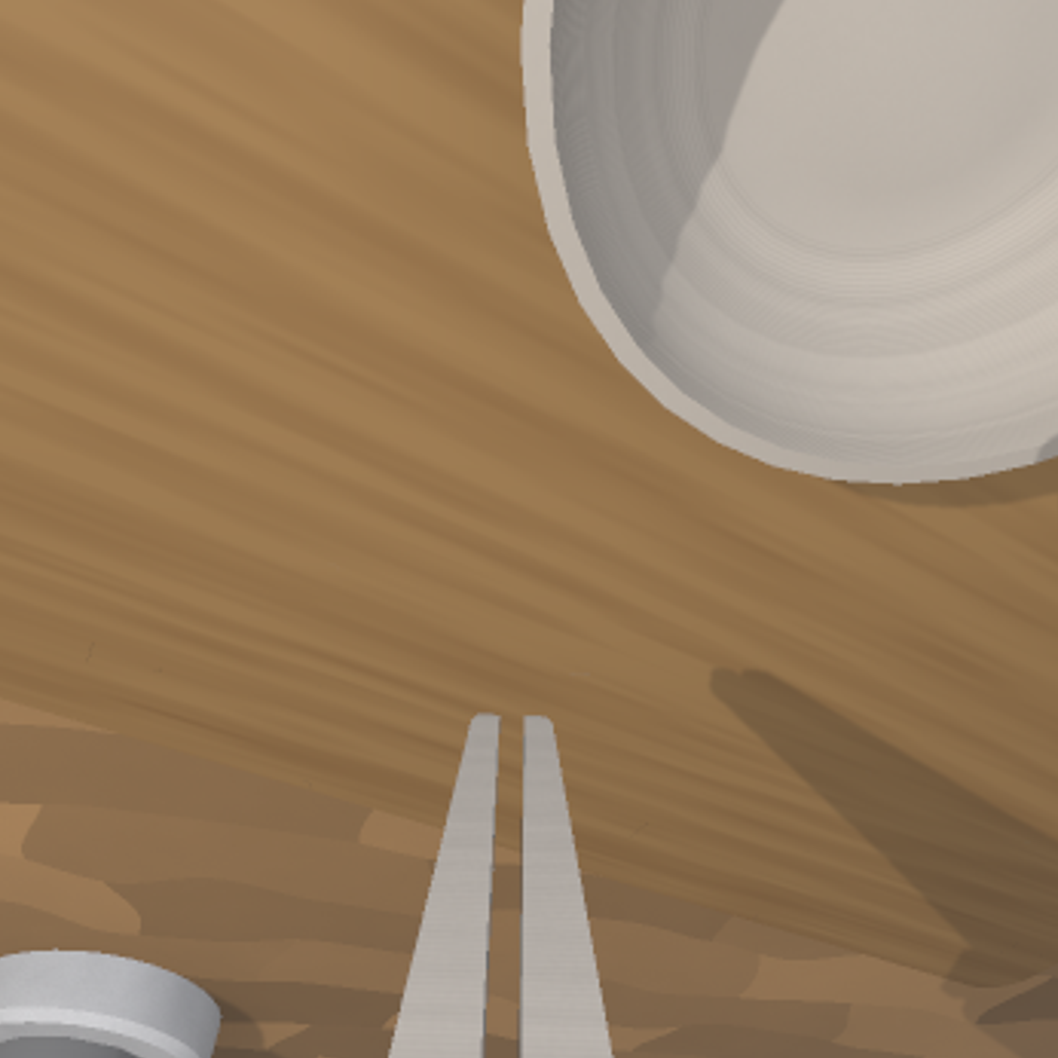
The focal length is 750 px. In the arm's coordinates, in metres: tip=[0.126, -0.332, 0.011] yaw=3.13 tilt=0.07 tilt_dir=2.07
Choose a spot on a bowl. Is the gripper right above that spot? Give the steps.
Bowl: at (918, 172)
Where the gripper would land: (509, 503)
Error right in the image ~ 0.059 m
Error up in the image ~ 0.065 m
Image right, in the arm's axes = (cos(yaw), sin(yaw)) = (cos(3.13), sin(3.13)) = (-1.000, 0.012)
Image up, in the arm's axes = (-sin(yaw), cos(yaw)) = (-0.012, -1.000)
Move = error right * image right + error up * image up = 0.059 * (-1.000, 0.012) + 0.065 * (-0.012, -1.000) = (-0.060, -0.064) m
Goal = tip + move = (0.126, -0.332) + (-0.060, -0.064) = (0.066, -0.396) m
Distance to move = sqrt((-0.060)**2 + (-0.064)**2) = 0.088 m
Lined up (within 0.02 m)? 0.088 >= 0.02, so no
